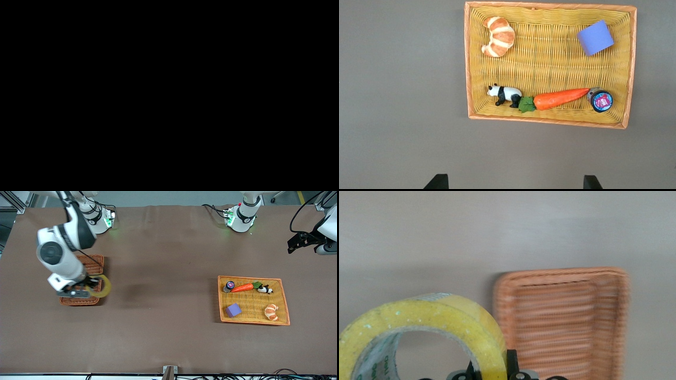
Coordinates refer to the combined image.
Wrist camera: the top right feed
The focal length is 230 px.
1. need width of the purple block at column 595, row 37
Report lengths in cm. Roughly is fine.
7 cm or so.
